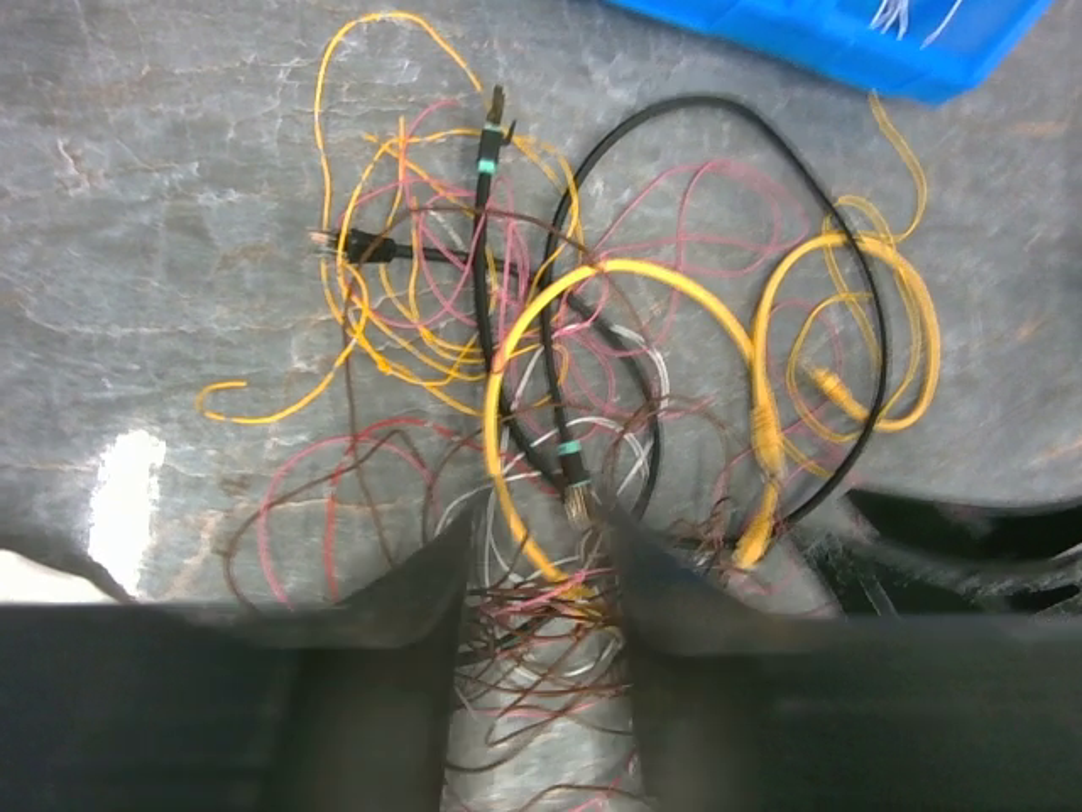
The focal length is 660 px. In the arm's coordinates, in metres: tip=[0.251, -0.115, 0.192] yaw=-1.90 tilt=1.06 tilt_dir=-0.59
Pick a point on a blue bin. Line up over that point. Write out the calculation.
Blue bin: at (824, 34)
Where the gripper would land: (389, 490)
Offset right in the image ≈ 0.230 m
Offset up in the image ≈ 0.262 m
Image right, in the arm's axes = (cos(yaw), sin(yaw)) = (cos(-1.90), sin(-1.90)) = (-0.323, -0.946)
Image up, in the arm's axes = (-sin(yaw), cos(yaw)) = (0.946, -0.323)
Move = offset right * image right + offset up * image up = 0.230 * (-0.323, -0.946) + 0.262 * (0.946, -0.323) = (0.174, -0.302) m
Target = tip + move = (0.251, -0.115) + (0.174, -0.302) = (0.425, -0.417) m
Distance to move = sqrt(0.174^2 + (-0.302)^2) = 0.349 m
Lined up to begin with (within 0.02 m)? 0.349 >= 0.02, so no
